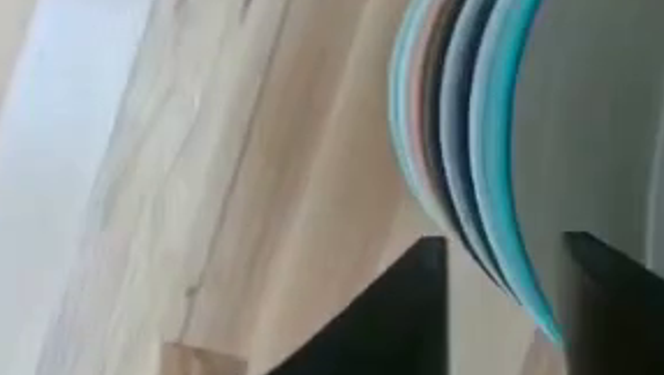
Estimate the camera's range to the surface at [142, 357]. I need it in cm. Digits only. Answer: 35.7
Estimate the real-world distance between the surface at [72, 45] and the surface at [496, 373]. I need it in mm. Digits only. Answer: 251
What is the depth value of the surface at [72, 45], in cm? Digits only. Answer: 33.0
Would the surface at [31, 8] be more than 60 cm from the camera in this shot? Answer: No
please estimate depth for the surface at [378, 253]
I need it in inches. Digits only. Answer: 14.2
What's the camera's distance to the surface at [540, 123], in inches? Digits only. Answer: 5.6
